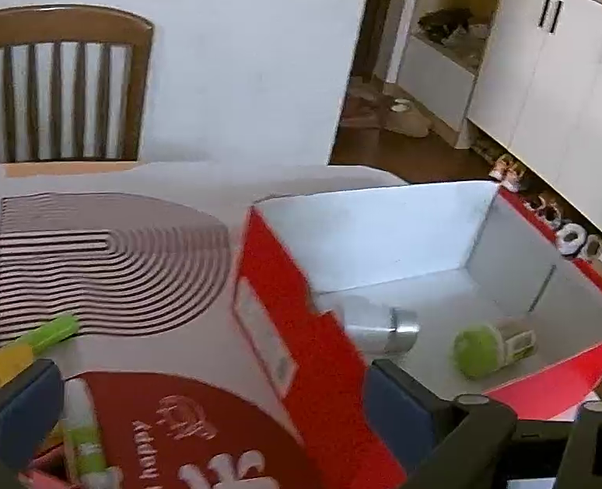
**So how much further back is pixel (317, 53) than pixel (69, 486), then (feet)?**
Something like 3.6 feet.

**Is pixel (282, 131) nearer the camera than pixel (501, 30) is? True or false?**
true

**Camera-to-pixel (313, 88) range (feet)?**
I'd say 4.8 feet.

